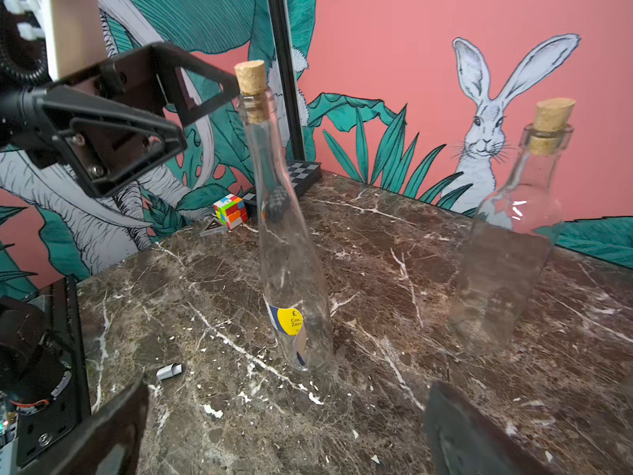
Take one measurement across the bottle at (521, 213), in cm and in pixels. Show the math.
Physical span ≈ 26.7 cm
Edge pixels: (460, 343), (574, 101)
Apparent span = √((574 − 460)² + (343 − 101)²) = 268 px
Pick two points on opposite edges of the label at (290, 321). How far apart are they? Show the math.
Physical span ≈ 3.4 cm
Edge pixels: (270, 318), (302, 323)
Apparent span = √((302 − 270)² + (323 − 318)²) = 32 px
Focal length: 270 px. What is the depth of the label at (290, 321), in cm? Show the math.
Distance from the camera = focal length × physical span ÷ apparent span = 270 × 3.4 ÷ 32 = 28.7 cm
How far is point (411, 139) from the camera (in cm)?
61.5
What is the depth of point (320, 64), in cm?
72.1
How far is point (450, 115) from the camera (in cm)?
53.1
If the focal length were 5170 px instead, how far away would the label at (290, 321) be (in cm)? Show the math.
Distance from the camera = focal length × physical span ÷ apparent span = 5170 × 3.4 ÷ 32 = 549.3 cm
